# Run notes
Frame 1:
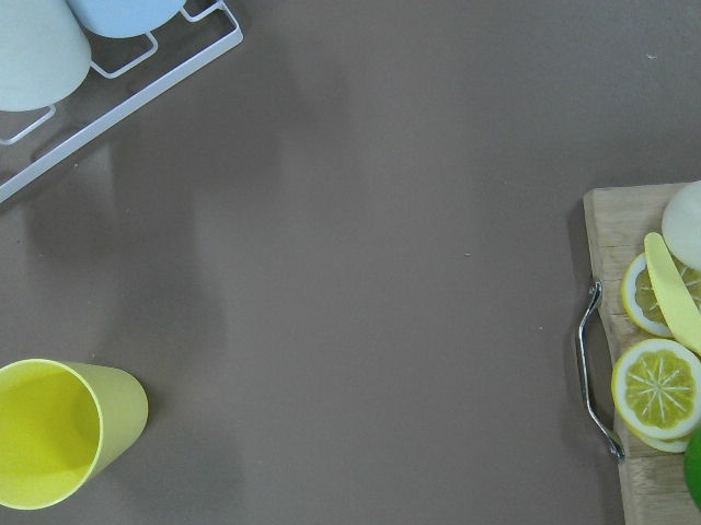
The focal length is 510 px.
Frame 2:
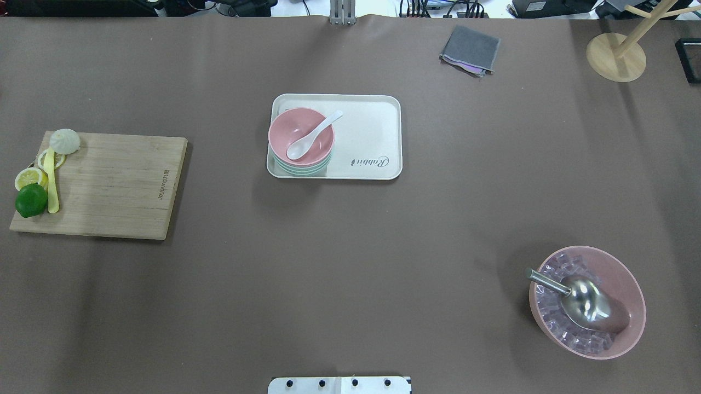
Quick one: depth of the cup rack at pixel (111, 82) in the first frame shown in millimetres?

That's 374 mm.

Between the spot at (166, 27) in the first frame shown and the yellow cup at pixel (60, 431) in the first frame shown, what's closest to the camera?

The yellow cup at pixel (60, 431) in the first frame shown is the nearer one.

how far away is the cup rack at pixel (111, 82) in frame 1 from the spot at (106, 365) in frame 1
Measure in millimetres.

Around 205 mm.

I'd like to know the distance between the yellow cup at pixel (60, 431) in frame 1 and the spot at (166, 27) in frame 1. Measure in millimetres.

Close to 293 mm.

